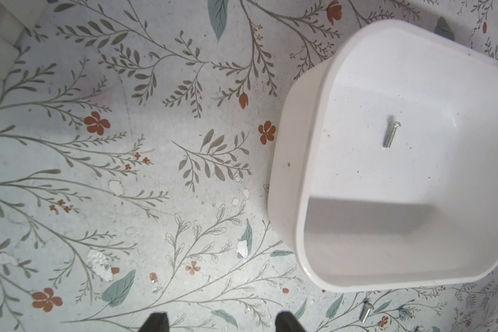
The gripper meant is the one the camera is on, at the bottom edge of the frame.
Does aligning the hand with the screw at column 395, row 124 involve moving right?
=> yes
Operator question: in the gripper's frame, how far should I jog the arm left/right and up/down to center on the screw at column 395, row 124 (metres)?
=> 0.153 metres right, 0.045 metres up
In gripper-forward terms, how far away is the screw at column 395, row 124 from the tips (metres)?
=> approximately 0.155 metres
